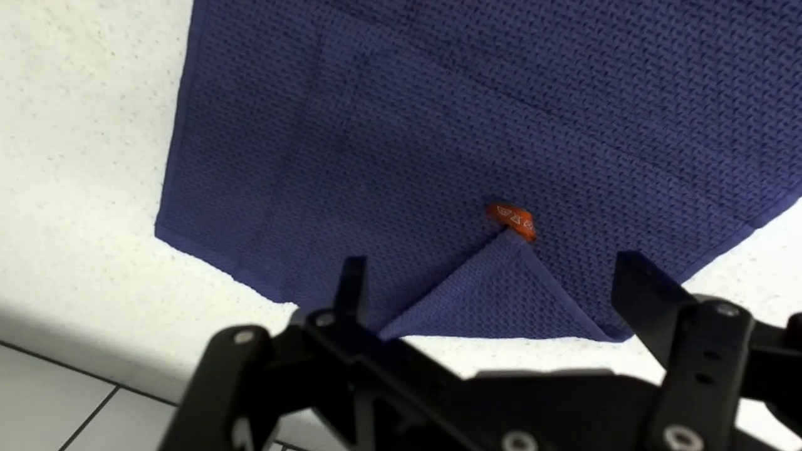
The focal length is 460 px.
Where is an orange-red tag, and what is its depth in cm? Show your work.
Pixel: (514, 220)
Edges: (492, 202), (536, 232)
Span in the image = √((536 - 492)² + (232 - 202)²) = 53 px
Physical span ≈ 3.4 cm
Distance from the camera = focal length × physical span / span in the image = 460 × 3.4 / 53 = 29.5 cm
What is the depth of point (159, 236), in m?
0.368
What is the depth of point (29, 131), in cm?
34.5
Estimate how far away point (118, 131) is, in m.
0.325
